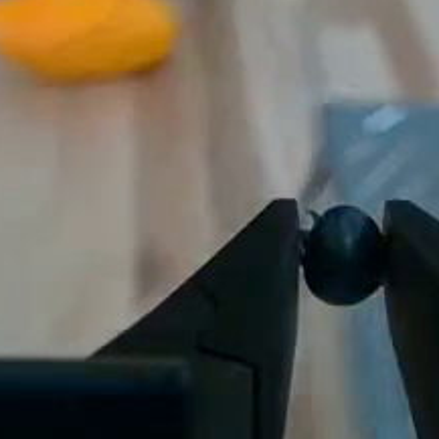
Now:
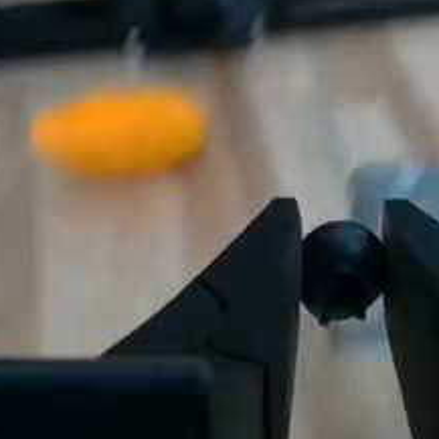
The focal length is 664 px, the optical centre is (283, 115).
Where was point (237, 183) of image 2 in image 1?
[203, 99]
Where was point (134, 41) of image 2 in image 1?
out of view
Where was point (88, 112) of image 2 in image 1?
[38, 2]
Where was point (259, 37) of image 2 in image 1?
out of view
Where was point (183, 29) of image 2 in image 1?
out of view
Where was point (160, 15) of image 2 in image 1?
out of view
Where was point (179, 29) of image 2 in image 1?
out of view
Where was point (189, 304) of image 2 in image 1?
on the gripper
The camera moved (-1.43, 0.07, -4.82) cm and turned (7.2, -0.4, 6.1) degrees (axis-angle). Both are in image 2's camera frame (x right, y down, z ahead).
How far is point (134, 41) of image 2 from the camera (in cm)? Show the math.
Same point in image 1: out of view, so can't triangulate
Estimated depth: about 55.8 cm
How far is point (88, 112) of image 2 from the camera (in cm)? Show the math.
Same point in image 1: (38, 2)
Lens distortion: small
Without the rotation = (38, 2) rotated by (-7.2, 0.4, -6.1) degrees = (40, 112)
Disparity in x = 40 - 88 = -48 px
Pixels from centre = 40 - 283 = -243 px
Depth = (focal length * move right - pixels from centre * move ahead) / disparity = (664 * (-1.43) - (-243) * (-4.82)) / (-48) = (-949.52 - 1171.26) / (-48) = -2120.78 / (-48) = 44.2 cm
